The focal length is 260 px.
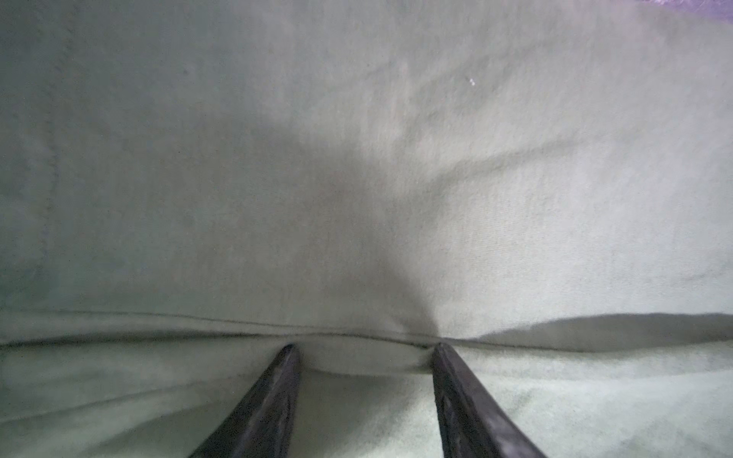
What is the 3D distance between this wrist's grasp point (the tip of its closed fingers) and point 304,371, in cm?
2.3

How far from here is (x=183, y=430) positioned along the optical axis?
90 mm

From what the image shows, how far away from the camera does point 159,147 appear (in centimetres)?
8.6

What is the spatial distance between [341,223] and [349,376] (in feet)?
0.18

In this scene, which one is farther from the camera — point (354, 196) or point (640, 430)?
point (640, 430)

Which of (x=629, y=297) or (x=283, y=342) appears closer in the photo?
(x=283, y=342)

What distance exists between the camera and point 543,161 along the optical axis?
0.358 feet

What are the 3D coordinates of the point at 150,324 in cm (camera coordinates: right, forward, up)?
(-7.4, 8.8, -3.3)

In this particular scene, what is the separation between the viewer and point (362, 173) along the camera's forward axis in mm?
99

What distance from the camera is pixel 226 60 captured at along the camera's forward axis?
0.292 ft

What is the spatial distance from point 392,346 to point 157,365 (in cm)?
8.3

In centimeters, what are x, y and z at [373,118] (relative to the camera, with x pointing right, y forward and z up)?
(0.3, 9.8, 3.7)

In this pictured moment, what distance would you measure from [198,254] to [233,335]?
0.03 meters

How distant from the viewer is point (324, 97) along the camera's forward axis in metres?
0.10

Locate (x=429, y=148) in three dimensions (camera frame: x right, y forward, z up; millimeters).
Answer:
(25, 102, 27)

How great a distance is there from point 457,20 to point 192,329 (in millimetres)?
148

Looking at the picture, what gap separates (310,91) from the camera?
0.309 ft

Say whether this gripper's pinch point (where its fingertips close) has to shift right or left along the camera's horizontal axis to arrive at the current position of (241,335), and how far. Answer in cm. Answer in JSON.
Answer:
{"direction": "left", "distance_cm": 4.5}

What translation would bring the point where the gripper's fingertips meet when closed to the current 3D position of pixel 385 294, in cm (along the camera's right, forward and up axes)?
(0.9, 1.0, 2.3)

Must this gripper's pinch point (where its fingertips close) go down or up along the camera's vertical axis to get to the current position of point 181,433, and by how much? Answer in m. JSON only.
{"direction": "down", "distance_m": 0.019}

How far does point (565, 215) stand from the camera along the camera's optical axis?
111 millimetres

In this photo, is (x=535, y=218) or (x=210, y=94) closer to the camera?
(x=210, y=94)

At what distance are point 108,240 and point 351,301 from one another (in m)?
0.08

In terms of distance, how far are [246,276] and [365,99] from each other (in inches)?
2.99

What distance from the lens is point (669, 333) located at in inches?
4.84
